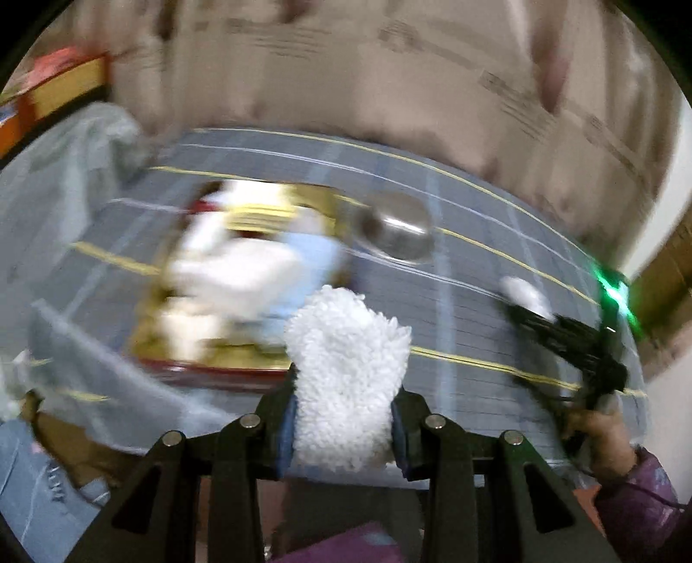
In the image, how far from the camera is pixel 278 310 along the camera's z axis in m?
0.196

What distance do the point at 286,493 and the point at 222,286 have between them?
16.4 centimetres

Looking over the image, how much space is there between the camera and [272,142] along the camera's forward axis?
0.472 m

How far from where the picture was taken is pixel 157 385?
7.00 inches

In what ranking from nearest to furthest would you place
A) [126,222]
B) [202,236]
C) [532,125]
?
[202,236]
[126,222]
[532,125]

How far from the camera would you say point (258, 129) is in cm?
51.2

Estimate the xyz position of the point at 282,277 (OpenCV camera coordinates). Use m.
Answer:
(-0.044, -0.016, 0.195)

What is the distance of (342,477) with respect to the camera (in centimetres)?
17.1

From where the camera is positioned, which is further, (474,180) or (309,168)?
(474,180)

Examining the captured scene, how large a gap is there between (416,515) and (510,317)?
26.2cm

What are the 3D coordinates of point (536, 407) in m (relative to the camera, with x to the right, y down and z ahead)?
(0.222, 0.123, 0.223)

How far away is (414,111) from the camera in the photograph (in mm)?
440

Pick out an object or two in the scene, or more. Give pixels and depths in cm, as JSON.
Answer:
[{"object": "fluffy white cloth", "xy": [346, 372], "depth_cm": 10.1}]

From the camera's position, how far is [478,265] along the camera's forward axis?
1.139ft

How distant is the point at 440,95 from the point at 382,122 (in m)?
0.144

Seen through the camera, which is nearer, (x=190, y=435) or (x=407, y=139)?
(x=190, y=435)

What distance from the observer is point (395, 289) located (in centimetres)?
28.8

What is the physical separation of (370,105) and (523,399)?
575 millimetres
